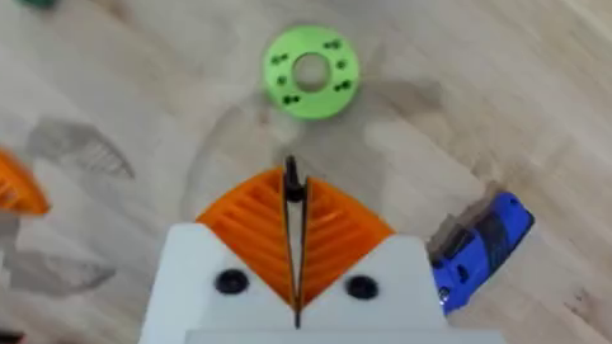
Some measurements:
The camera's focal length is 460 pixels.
how far is the spot at pixel 592,81 from the spot at pixel 192,158 in real life
No need to be exact. Reply in plain English.
405 millimetres
Depth comparison between the spot at pixel 455,265 and the spot at pixel 334,260: which is farther? Reply in plain English.
It would be the spot at pixel 455,265.
Give me the direct distance from the spot at pixel 199,201 to the spot at pixel 334,260. No need to be exact. Reply in plain English.
Estimated: 323 millimetres.
What's the spatial distance between the spot at pixel 154,259 and the spot at pixel 455,265? No need to be exact. Reply in plain English.
~295 millimetres
Can you tell how far the spot at pixel 566,199 is from the camera? No need to be exact. Reply in plain English.
Looks like 492 millimetres.
